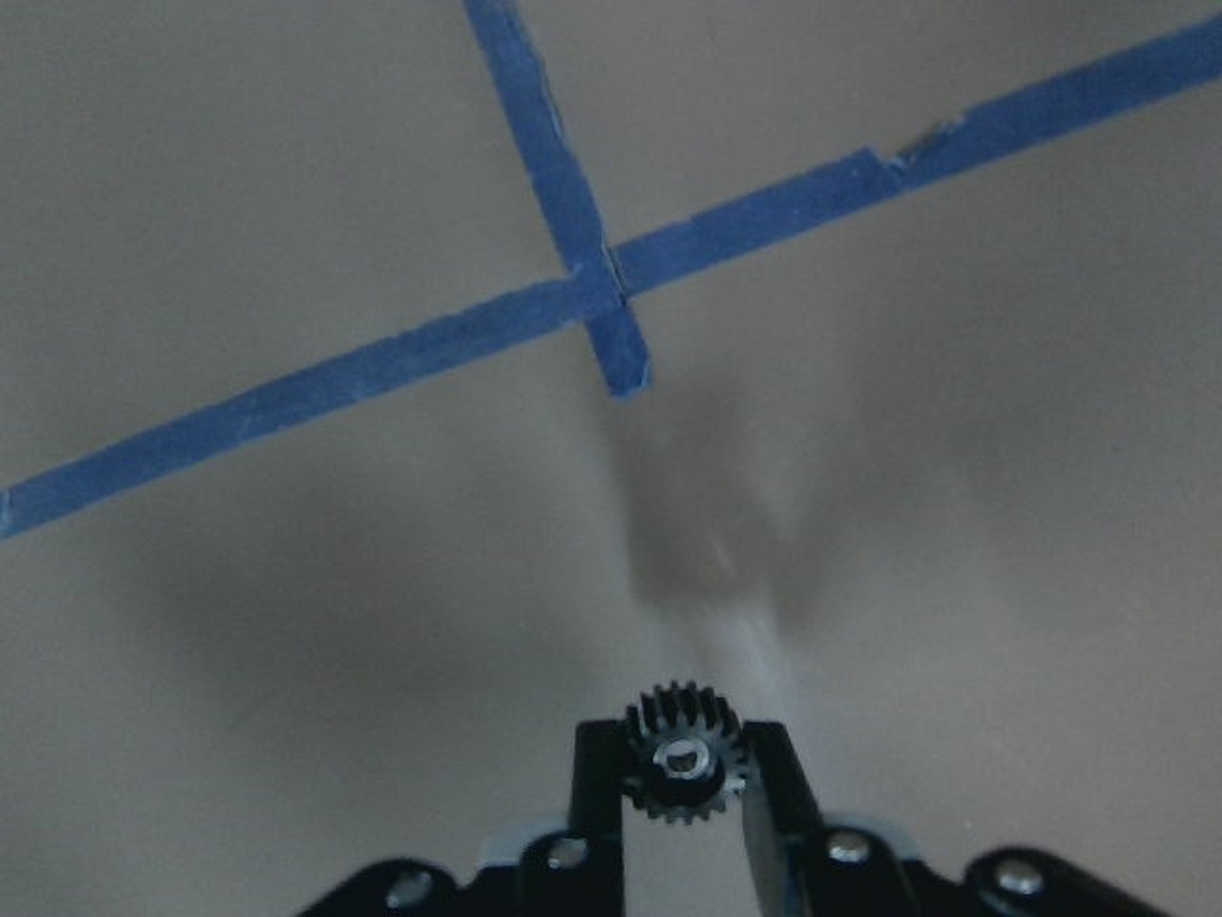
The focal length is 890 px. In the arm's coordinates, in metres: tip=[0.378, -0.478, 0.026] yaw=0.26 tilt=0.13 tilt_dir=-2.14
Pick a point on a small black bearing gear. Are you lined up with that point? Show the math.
Small black bearing gear: pixel (684, 734)
Spot straight below the gripper: (680, 778)
Error right in the image ≈ 0.001 m
Error up in the image ≈ 0.011 m
Image right, in the arm's axes = (cos(yaw), sin(yaw)) = (cos(0.26), sin(0.26)) = (0.966, 0.257)
Image up, in the arm's axes = (-sin(yaw), cos(yaw)) = (-0.257, 0.966)
Move = error right × image right + error up × image up = 0.001 × (0.966, 0.257) + 0.011 × (-0.257, 0.966) = (-0.002, 0.011) m
Target = tip + move = (0.378, -0.478) + (-0.002, 0.011) = (0.376, -0.467) m
Length of the move = √((-0.002)² + 0.011²) = 0.011 m
Lined up (within 0.02 m)? 0.011 < 0.02, so yes
